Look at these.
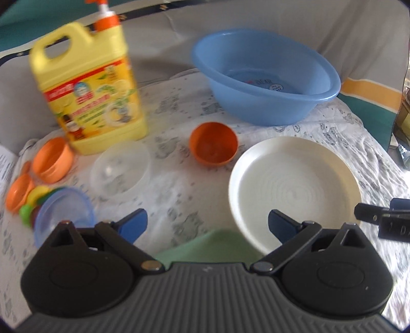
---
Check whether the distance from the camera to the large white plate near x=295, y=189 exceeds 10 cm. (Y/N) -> Y
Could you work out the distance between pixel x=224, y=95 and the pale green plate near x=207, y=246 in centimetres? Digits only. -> 22.3
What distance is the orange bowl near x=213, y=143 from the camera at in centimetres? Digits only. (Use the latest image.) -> 27.6
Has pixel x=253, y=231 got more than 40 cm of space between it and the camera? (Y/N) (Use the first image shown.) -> N
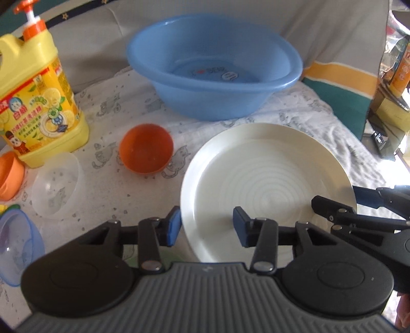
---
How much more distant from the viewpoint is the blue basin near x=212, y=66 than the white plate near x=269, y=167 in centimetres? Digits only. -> 17.6
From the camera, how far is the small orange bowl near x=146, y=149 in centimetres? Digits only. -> 23.8
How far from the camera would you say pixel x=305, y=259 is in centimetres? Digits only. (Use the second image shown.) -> 5.9
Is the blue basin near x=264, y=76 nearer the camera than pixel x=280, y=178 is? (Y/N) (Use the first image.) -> N
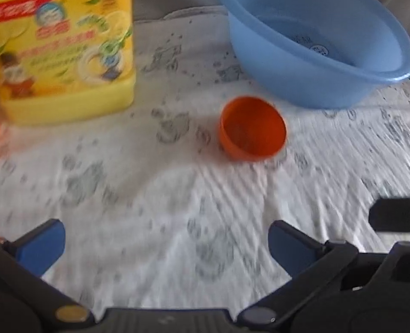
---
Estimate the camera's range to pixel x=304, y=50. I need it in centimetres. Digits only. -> 27.0
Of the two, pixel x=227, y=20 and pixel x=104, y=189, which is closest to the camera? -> pixel x=104, y=189
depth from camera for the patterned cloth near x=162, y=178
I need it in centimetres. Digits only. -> 28.4
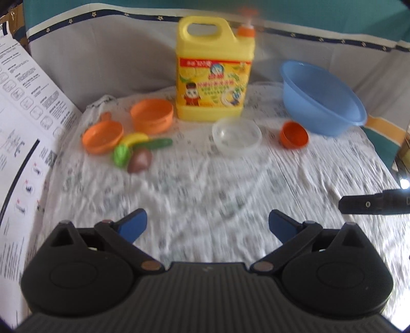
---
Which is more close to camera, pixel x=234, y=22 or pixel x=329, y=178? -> pixel x=329, y=178
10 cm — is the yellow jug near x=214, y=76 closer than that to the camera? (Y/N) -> N
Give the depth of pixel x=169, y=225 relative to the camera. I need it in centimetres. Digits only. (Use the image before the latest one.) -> 25.8
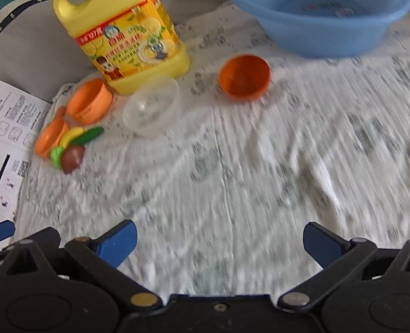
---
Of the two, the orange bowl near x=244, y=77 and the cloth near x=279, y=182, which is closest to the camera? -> cloth
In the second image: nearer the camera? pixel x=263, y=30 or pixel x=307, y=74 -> pixel x=263, y=30
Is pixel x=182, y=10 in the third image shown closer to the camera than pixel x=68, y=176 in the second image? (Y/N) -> N
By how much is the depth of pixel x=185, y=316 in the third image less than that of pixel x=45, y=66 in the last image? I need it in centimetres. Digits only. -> 48.4
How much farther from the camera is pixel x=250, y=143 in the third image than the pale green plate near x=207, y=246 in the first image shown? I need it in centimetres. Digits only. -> 11.5
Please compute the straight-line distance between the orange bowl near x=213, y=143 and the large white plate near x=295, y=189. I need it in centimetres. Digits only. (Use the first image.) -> 13.4
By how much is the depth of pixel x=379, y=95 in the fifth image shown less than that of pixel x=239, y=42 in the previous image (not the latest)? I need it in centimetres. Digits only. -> 4.1
